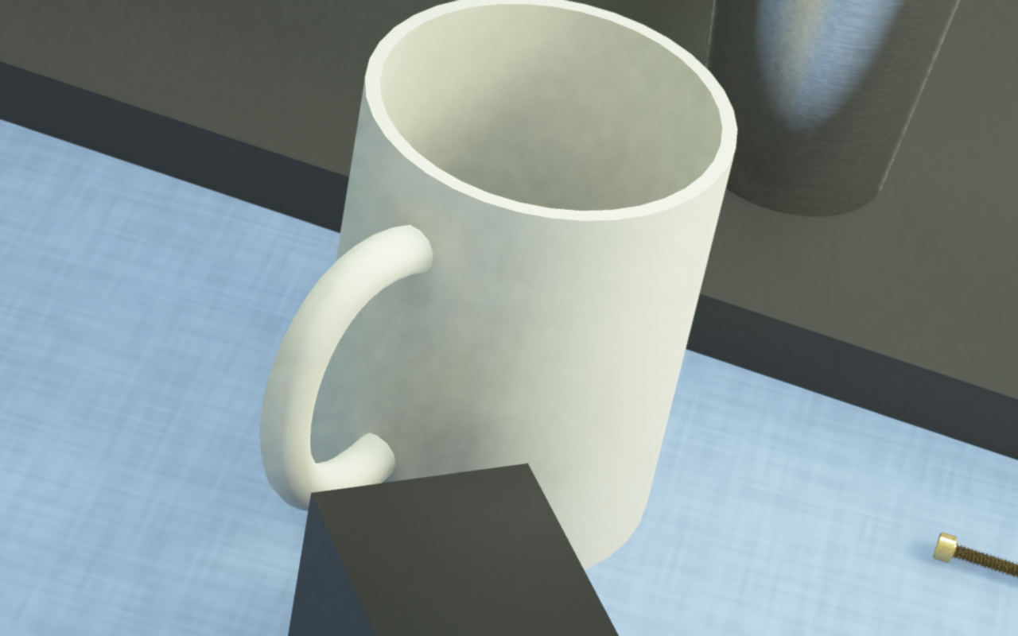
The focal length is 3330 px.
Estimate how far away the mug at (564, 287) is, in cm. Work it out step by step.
Actual span ≈ 7.4 cm
Opposite edges: (341, 231), (692, 319)
Apparent span = sqrt((692 - 341)^2 + (319 - 231)^2) = 362 px
Depth = focal length * actual span / apparent span = 3330 * 7.4 / 362 = 68.1 cm
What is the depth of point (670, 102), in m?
0.697
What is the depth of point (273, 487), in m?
0.666
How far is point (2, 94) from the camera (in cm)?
79.6
